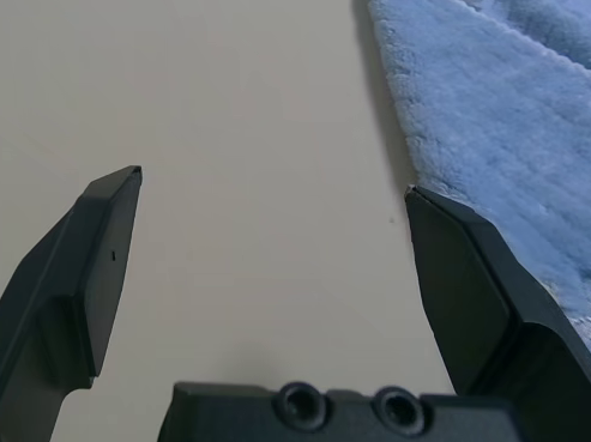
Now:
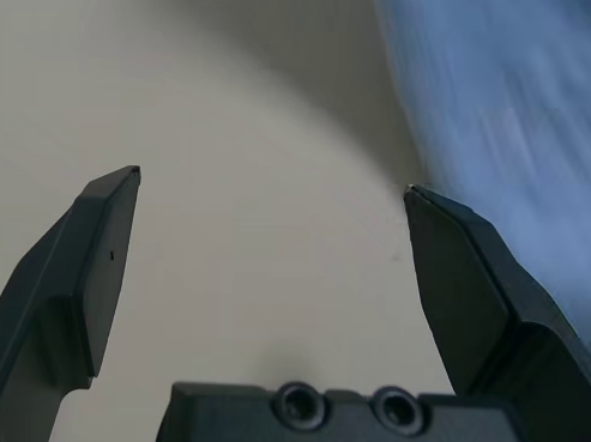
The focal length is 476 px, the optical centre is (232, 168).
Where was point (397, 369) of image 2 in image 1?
[378, 327]
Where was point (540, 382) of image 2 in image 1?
on the gripper
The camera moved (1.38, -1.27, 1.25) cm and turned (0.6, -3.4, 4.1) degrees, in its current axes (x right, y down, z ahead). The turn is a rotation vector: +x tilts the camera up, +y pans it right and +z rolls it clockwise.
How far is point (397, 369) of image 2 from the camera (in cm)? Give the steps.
Match in image 1: (378, 327)
Lens distortion: small
With the camera's turn undone = (378, 327) rotated by (-0.6, 3.4, -4.1) degrees = (422, 324)
Shift in y = 324 - 369 = -45 px
Pixels from centre = 324 - 168 = 156 px
Depth = (focal length * move down - pixels from centre * move ahead) / shift = (476 * (-1.27) - 156 * 1.25) / (-45) = (-604.52 - 195) / (-45) = -799.52 / (-45) = 17.8 cm
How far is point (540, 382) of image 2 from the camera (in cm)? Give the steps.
Match in image 1: it moves with the camera, so can't triangulate
Depth: about 7.8 cm
